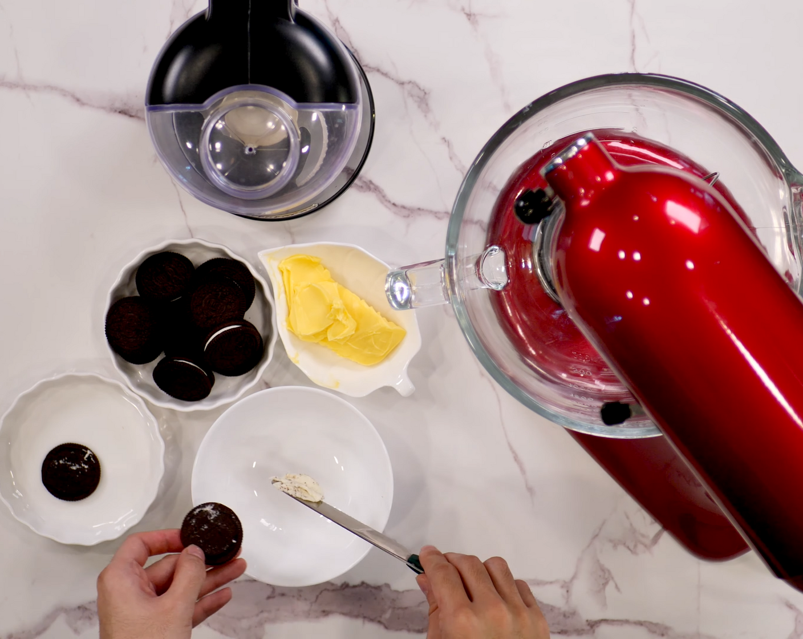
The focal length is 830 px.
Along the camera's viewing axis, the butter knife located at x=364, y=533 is 573 millimetres out.
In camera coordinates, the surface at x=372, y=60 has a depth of 615 millimetres.
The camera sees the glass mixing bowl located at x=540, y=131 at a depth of 520 millimetres.
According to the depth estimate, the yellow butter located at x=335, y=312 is 582 millimetres from the camera.
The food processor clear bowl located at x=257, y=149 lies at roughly 580 millimetres from the camera.
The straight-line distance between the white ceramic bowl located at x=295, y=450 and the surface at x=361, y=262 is 150 millimetres.
